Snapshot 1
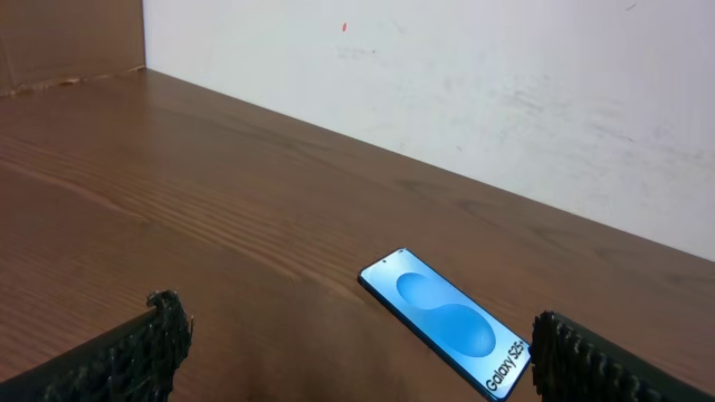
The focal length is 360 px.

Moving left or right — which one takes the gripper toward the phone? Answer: right
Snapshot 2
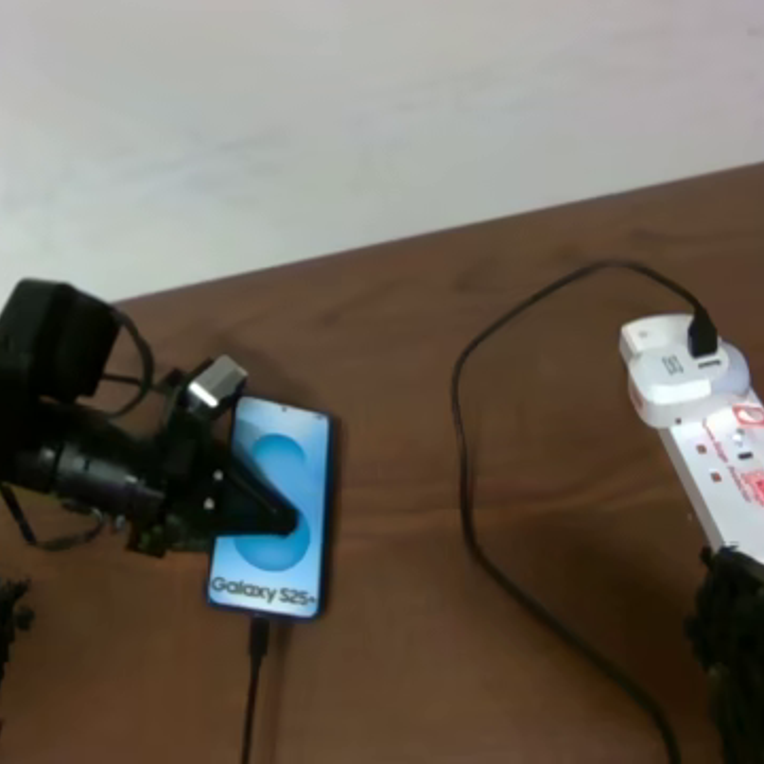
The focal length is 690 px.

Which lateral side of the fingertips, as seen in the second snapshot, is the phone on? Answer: left
